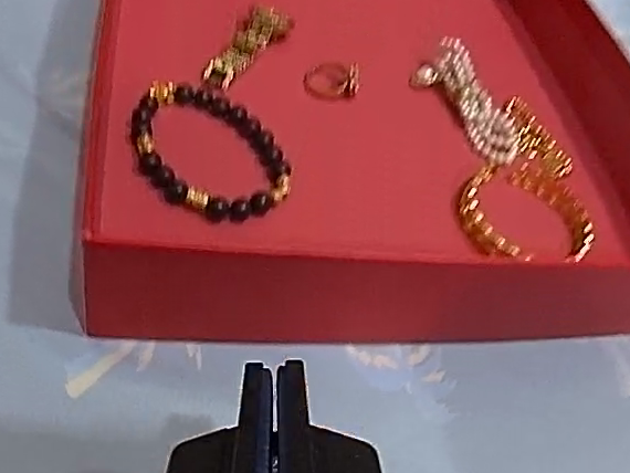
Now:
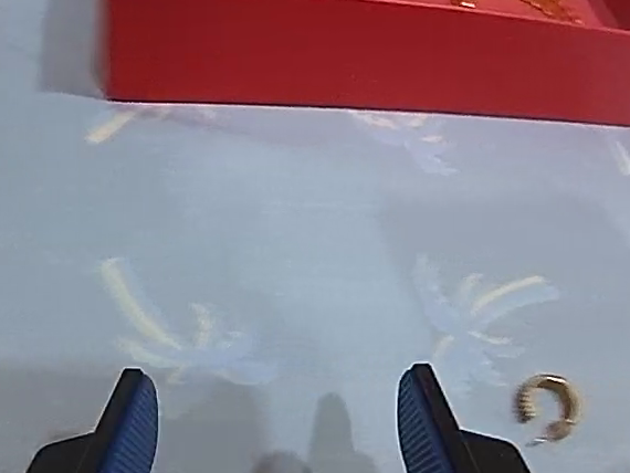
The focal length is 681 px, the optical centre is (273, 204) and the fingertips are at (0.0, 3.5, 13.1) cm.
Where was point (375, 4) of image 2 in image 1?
[374, 261]
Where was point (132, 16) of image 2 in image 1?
[117, 268]
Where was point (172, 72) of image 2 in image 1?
[157, 315]
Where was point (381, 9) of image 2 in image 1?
[380, 265]
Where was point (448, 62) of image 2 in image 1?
[456, 304]
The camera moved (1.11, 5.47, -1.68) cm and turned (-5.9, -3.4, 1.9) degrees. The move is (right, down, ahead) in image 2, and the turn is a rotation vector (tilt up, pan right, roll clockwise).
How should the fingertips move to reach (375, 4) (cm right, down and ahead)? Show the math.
In image 1: (374, 261)
Lens distortion: small
With the camera's turn undone = (374, 261) rotated by (5.9, 3.4, -1.9) degrees = (416, 187)
Parallax in y = 187 − 4 = 183 px
Pixels from centre = 187 − 204 = -17 px
Depth = (focal length × move down − pixels from centre × move ahead) ÷ parallax = (681 × 5.47 − (-17) × (-1.68)) ÷ 183 = (3725.07 − 28.56) ÷ 183 = 3696.51 ÷ 183 = 20.2 cm
Right of the camera ≈ 3.1 cm
Down from the camera ≈ -6.2 cm
Offset = (right, down, depth) − fingertips = (3.1, -6.2, 20.2) − (0.0, 3.5, 13.1) = (3.1, -9.7, 7.1) cm
Between the fingers? no
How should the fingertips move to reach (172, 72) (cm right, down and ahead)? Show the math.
In image 1: (157, 315)
Lens distortion: small
With the camera's turn undone = (157, 315) rotated by (5.9, 3.4, -1.9) degrees = (202, 246)
Parallax in y = 246 − 72 = 174 px
Pixels from centre = 246 − 204 = 42 px
Depth = (focal length × move down − pixels from centre × move ahead) ÷ parallax = (681 × 5.47 − 42 × (-1.68)) ÷ 174 = (3725.07 − (-70.56)) ÷ 174 = 3795.63 ÷ 174 = 21.8 cm
Right of the camera = (x − centre x) × depth ÷ focal length = (172 − 273) × 21.8 ÷ 681 = -3.2 cm
Down from the camera = (y − centre y) × depth ÷ focal length = (72 − 204) × 21.8 ÷ 681 = -4.2 cm
Offset = (right, down, depth) − fingertips = (-3.2, -4.2, 21.8) − (0.0, 3.5, 13.1) = (-3.2, -7.7, 8.7) cm
Between the fingers? no
